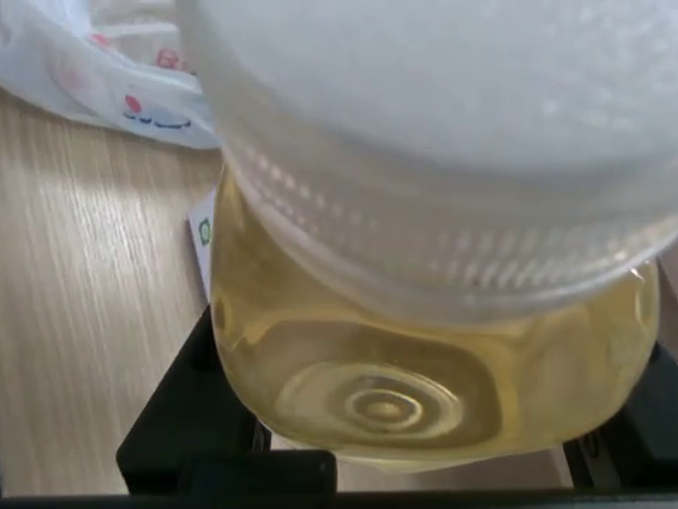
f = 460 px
Point (192,304) has a depth from the camera of 0.35 m.
The distance between the lens and point (6,110) is 0.32 m.
The actual distance between point (26,412) and point (6,110) is close to 0.20 m.
The 3D distance between point (2,429) and point (149,163) comes to 0.20 m.
Measured in 3D, the distance from point (20,296) to point (137,358) is 0.08 m.
The image puts point (149,163) at a depth of 0.37 m.
Depth-wise, of point (26,412) and point (137,358), the nearer is point (26,412).
The distance from the camera to point (2,429) comes out to 0.26 m.
